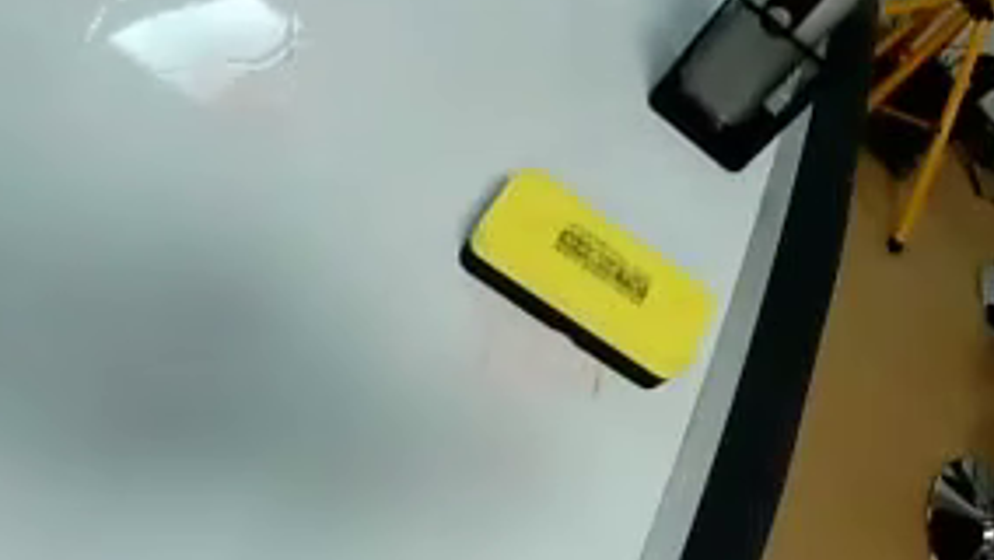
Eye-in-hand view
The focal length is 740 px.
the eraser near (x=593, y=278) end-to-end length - 11.5cm.
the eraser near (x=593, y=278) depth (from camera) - 31.7cm.
